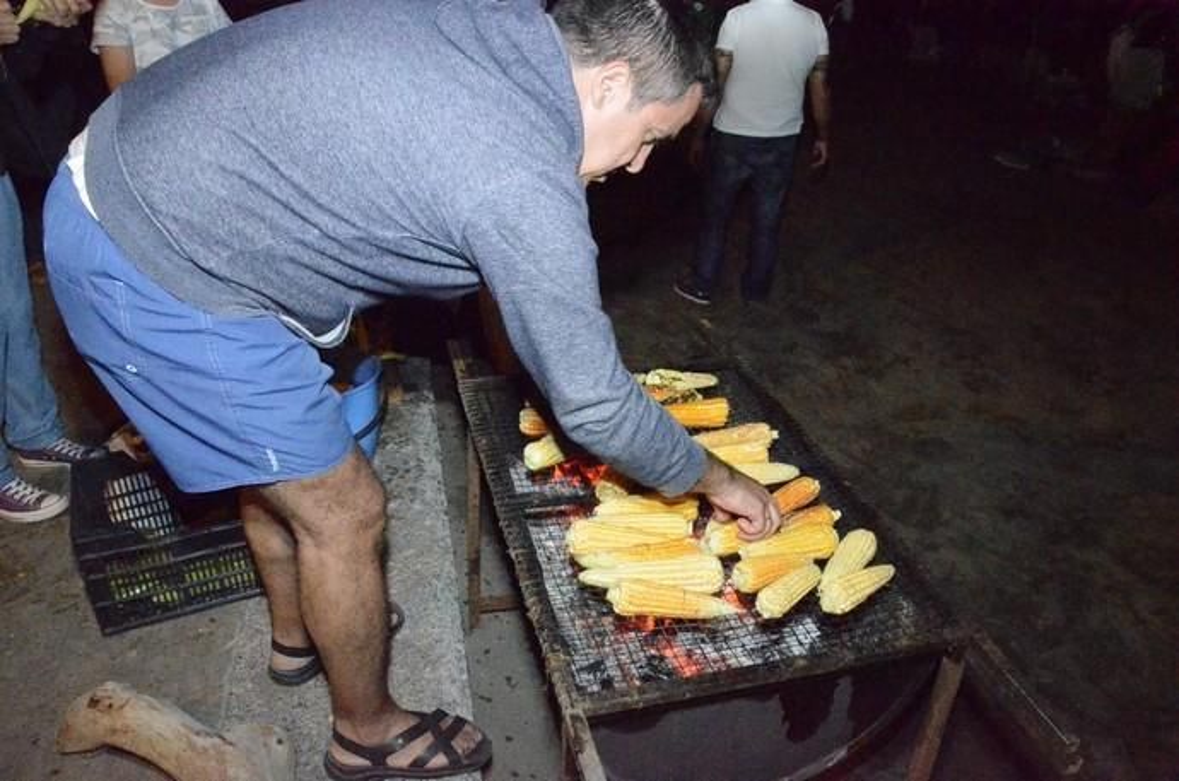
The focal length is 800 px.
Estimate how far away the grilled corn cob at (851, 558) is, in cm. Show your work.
Opposite edges: (862, 528), (825, 586)
Physical size ≈ 19.5 cm
Size in pixels = √((862 − 825)² + (586 − 528)²) = 69 px
Depth = focal length × physical size ÷ size in pixels = 800 × 19.5 ÷ 69 = 226.1 cm
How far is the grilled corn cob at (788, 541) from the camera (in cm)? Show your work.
Opposite edges: (746, 544), (838, 543)
Physical size ≈ 26.8 cm
Size in pixels = √((838 − 746)² + (544 − 543)²) = 92 px
Depth = focal length × physical size ÷ size in pixels = 800 × 26.8 ÷ 92 = 233.0 cm
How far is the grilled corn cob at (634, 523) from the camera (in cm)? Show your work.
Opposite edges: (576, 520), (692, 528)
Physical size ≈ 35.0 cm
Size in pixels = √((692 − 576)² + (528 − 520)²) = 116 px
Depth = focal length × physical size ÷ size in pixels = 800 × 35.0 ÷ 116 = 241.4 cm
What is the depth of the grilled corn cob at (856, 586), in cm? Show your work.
Opposite edges: (818, 602), (896, 572)
Physical size ≈ 22.5 cm
Size in pixels = √((896 − 818)² + (602 − 572)²) = 84 px
Depth = focal length × physical size ÷ size in pixels = 800 × 22.5 ÷ 84 = 214.3 cm
